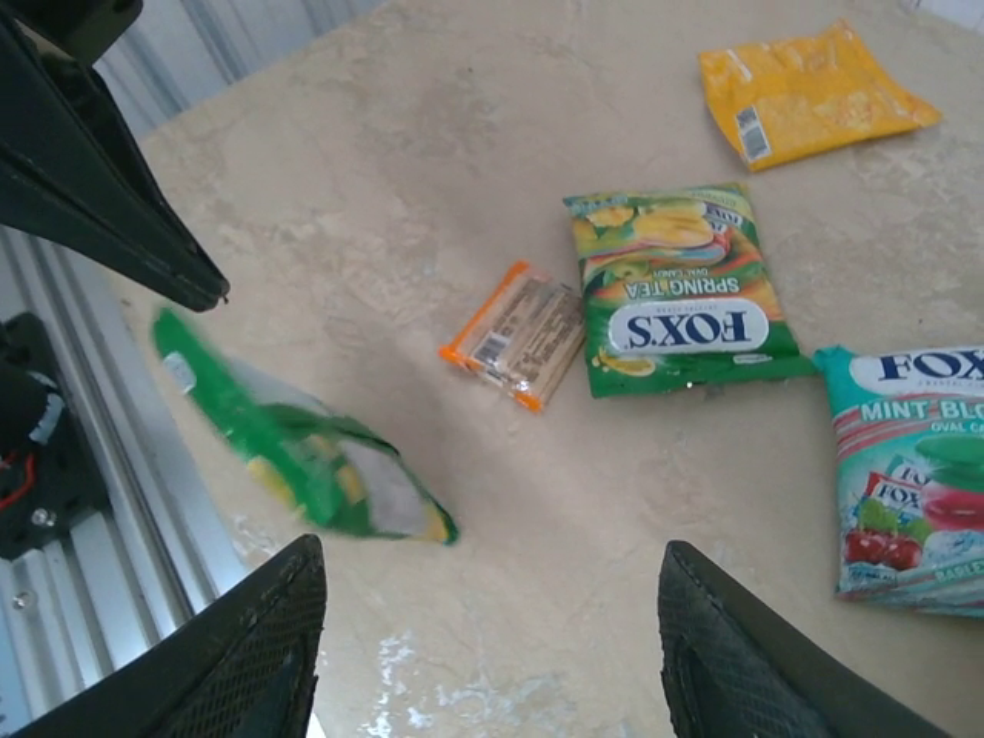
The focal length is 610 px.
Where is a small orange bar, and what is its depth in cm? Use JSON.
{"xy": [515, 334], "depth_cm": 40.4}
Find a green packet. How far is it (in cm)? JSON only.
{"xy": [300, 454], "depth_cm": 22.9}
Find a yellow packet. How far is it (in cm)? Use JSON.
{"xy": [807, 93], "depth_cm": 47.5}
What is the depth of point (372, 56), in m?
0.60
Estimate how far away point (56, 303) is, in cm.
50.2
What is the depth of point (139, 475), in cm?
41.2
